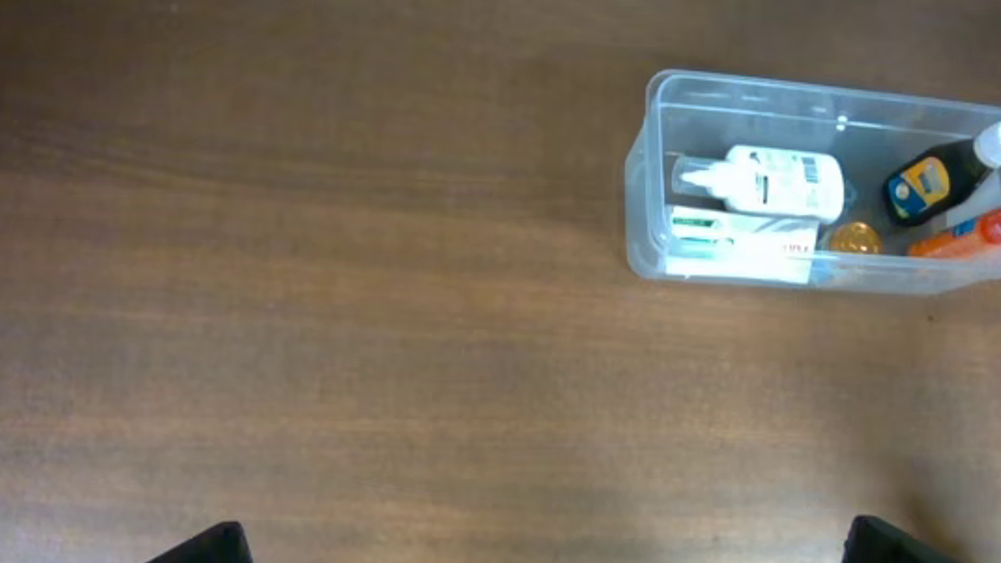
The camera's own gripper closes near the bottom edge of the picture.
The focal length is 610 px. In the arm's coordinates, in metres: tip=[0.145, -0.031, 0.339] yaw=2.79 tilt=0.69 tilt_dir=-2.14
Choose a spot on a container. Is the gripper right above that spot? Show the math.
Container: pixel (711, 111)
Going straight down, the gripper lands at: (465, 485)
Offset right in the picture ≈ 0.172 m
Offset up in the picture ≈ 0.281 m
Picture right, in the arm's axes = (cos(yaw), sin(yaw)) = (cos(2.79), sin(2.79)) = (-0.939, 0.344)
Picture up, in the arm's axes = (-sin(yaw), cos(yaw)) = (-0.344, -0.939)
Move = offset right * picture right + offset up * picture up = 0.172 * (-0.939, 0.344) + 0.281 * (-0.344, -0.939) = (-0.258, -0.205) m
Target = tip + move = (0.145, -0.031) + (-0.258, -0.205) = (-0.113, -0.236) m
Distance to move = sqrt((-0.258)^2 + (-0.205)^2) = 0.330 m
Lined up (within 0.02 m)? 0.330 >= 0.02, so no
